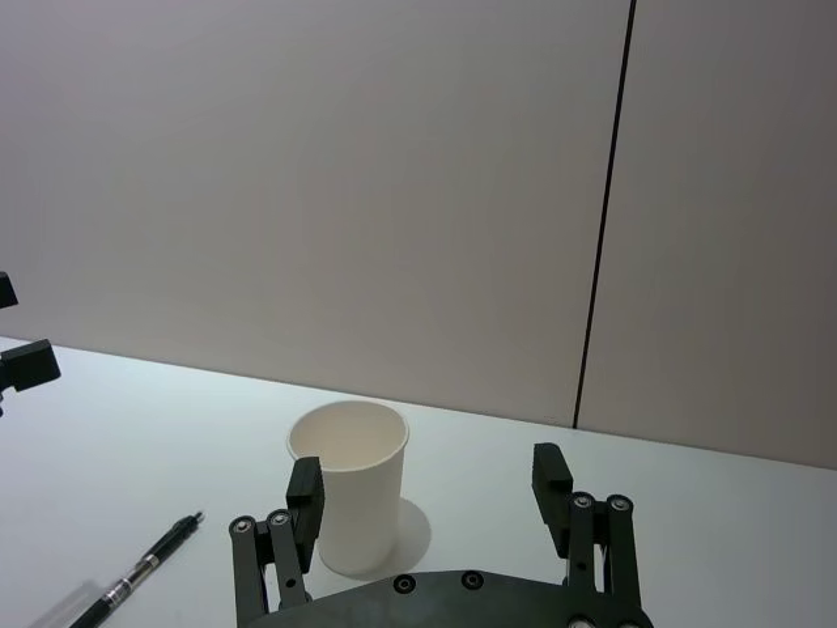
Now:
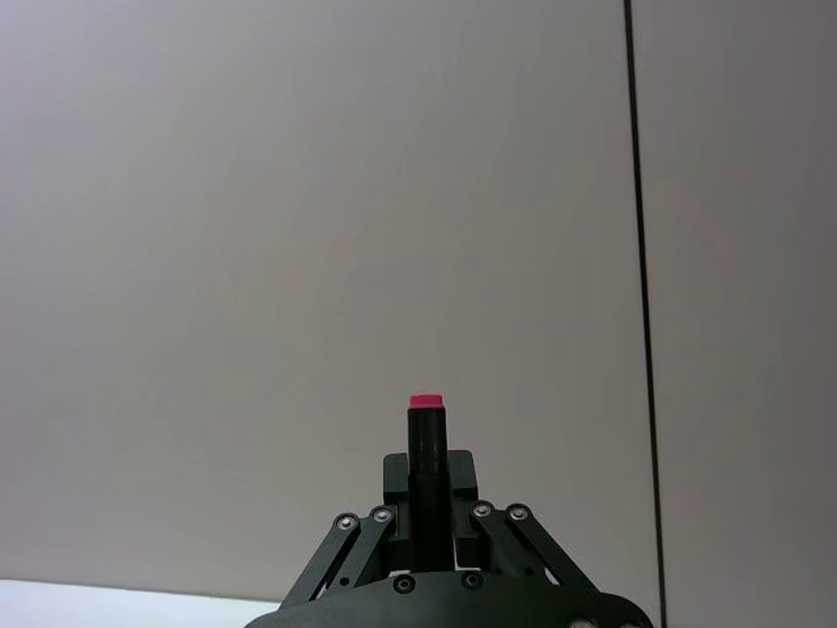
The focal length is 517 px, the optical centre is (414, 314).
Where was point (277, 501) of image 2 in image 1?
[301, 293]
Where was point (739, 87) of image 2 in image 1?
out of view
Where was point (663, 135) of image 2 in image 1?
[646, 25]
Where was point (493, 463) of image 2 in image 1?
[475, 274]
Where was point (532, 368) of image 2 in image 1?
[517, 201]
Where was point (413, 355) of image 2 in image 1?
[428, 181]
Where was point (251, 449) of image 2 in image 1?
[286, 248]
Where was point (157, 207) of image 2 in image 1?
[231, 29]
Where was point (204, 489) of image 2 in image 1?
[242, 279]
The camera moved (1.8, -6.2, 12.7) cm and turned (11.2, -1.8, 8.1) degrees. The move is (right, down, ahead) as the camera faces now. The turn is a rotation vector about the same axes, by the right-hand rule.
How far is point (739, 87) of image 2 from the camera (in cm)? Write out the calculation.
In image 1: out of view, so can't triangulate
Depth by eye ≈ 28.0 cm
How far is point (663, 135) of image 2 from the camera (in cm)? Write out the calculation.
In image 1: (646, 25)
Lens distortion: small
Without the rotation = (646, 25) rotated by (-11.2, 1.8, -8.1) degrees = (611, 115)
Shift in x = 611 - 663 = -52 px
Pixels from centre = 611 - 414 = 197 px
Depth = (focal length × move right - pixels from centre × move ahead) / shift = (517 × 1.8 - 197 × 12.7) / (-52) = (930.6 - 2501.9) / (-52) = -1571.3 / (-52) = 30.2 cm
